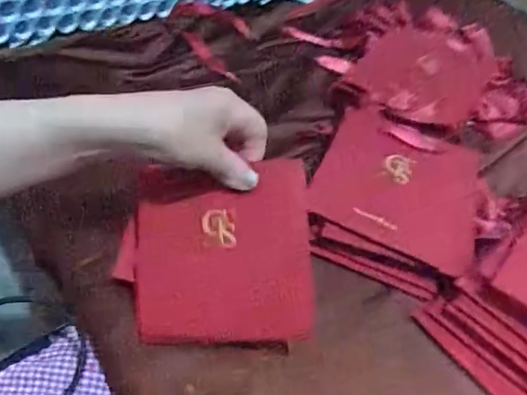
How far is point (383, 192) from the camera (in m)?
0.483
